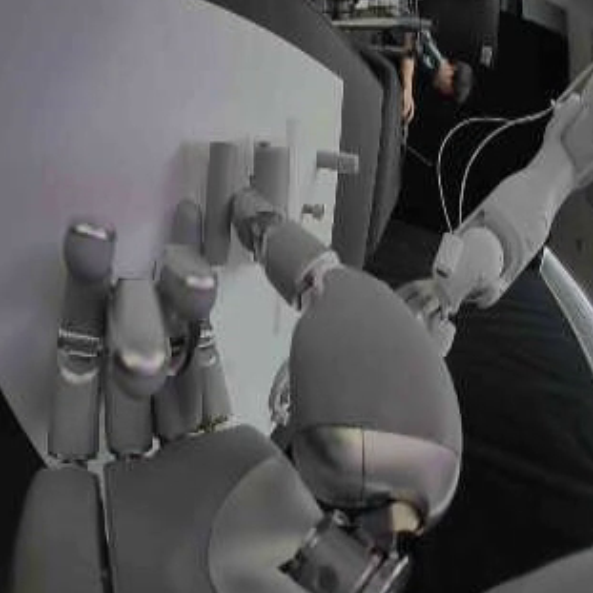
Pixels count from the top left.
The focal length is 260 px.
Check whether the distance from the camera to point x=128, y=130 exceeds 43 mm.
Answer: yes
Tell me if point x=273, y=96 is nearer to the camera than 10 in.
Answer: yes
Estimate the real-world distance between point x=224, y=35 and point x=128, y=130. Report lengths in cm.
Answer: 8.6 cm
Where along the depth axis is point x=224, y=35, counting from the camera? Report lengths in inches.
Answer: 4.8 in
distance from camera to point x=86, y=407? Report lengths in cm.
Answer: 6.6 cm
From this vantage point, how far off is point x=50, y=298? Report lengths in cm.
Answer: 7.4 cm
